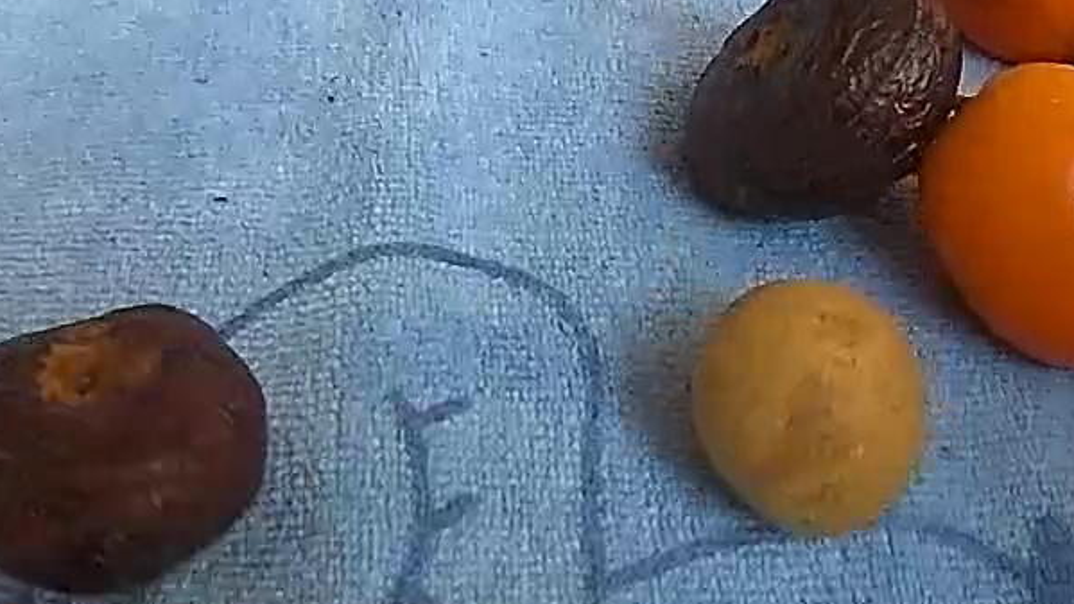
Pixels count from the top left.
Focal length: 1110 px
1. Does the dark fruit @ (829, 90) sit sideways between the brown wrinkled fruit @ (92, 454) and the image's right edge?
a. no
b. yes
b.
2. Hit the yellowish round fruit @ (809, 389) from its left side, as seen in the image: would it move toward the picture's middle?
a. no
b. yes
a.
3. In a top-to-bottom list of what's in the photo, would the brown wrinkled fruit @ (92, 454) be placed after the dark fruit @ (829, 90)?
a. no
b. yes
b.
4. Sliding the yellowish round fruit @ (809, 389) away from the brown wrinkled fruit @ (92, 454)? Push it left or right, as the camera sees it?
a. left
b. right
b.
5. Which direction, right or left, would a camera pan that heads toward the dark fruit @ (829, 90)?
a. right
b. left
a.
